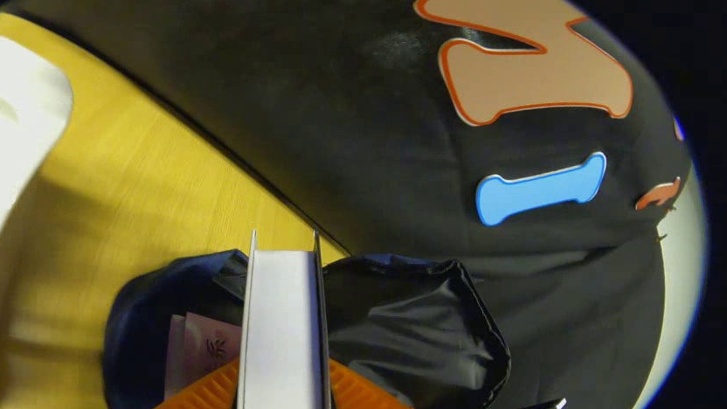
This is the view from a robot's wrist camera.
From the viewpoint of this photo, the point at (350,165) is 38.8 cm away.
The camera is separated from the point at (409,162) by 38.1 cm.
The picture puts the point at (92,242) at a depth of 15.8 cm.
